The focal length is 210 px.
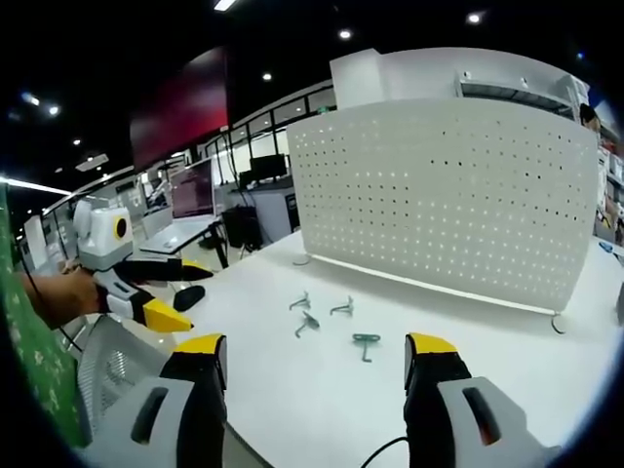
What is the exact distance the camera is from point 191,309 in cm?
41.5

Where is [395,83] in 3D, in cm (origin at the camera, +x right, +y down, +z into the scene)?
(107.0, -211.7, 200.1)

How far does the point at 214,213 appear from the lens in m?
0.713

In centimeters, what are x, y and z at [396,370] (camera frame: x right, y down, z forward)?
(11.4, 18.3, 23.3)

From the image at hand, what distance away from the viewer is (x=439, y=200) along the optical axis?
31.2cm

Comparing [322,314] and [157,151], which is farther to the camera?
[157,151]

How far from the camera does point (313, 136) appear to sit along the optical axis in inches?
16.96

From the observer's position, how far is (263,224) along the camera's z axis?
2594 mm

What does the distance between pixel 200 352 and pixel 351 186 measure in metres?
0.407

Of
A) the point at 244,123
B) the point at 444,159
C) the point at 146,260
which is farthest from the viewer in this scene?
the point at 244,123

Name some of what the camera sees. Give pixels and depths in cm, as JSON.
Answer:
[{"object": "T-shaped hook", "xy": [367, 342], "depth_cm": 29.3}]

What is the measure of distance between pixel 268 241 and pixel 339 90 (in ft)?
7.666

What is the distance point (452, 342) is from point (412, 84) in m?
2.919

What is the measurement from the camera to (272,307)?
0.408 metres

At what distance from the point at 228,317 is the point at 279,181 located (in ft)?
8.959

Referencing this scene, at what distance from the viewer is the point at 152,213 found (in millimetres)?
3164

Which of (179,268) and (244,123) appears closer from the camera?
(179,268)

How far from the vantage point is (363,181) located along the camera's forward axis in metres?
0.399
